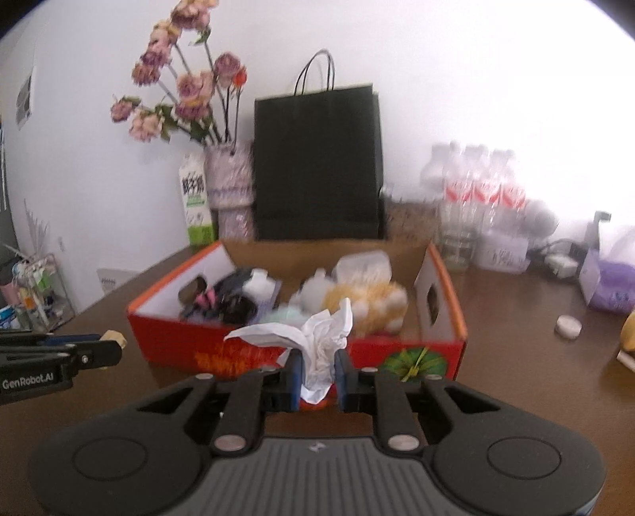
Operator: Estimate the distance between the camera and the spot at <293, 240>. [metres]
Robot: About 0.611 m
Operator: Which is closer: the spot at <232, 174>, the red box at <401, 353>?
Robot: The red box at <401, 353>
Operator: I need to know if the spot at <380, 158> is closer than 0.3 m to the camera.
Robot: No
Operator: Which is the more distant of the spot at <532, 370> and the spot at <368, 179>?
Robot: The spot at <368, 179>
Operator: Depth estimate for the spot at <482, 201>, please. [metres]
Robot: About 0.507 m
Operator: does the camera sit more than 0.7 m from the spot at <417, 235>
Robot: No
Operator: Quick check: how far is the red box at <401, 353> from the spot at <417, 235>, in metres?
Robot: About 0.372 m
